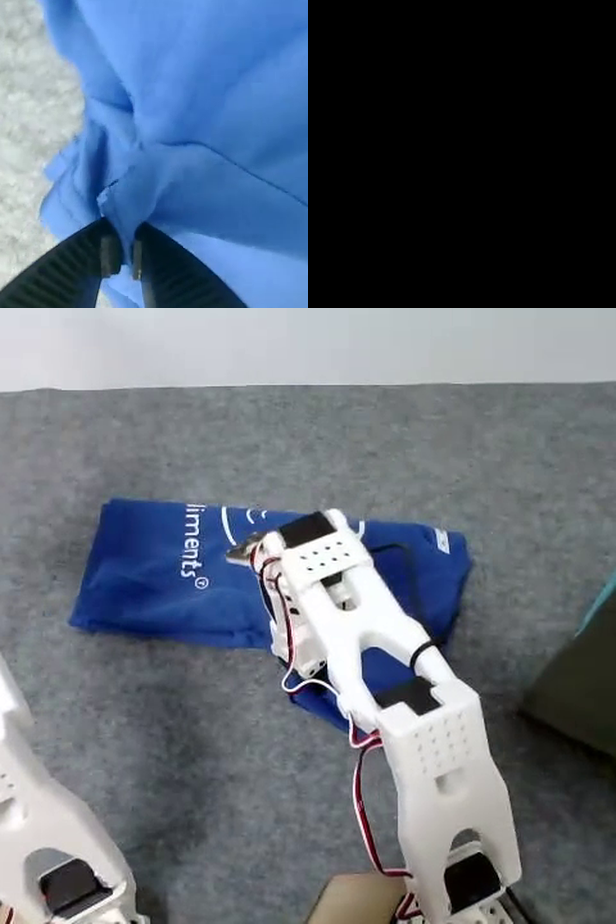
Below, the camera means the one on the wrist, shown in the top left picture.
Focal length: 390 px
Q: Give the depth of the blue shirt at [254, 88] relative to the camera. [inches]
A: I'd say 3.9 inches.
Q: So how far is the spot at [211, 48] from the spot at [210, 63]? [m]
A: The distance is about 0.004 meters.
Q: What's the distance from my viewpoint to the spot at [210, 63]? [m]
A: 0.095 meters, roughly.
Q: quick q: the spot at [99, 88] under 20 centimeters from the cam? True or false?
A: true
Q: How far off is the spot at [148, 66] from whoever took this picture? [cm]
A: Depth: 9.7 centimeters.
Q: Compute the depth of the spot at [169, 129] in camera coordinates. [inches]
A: I'd say 4.2 inches.
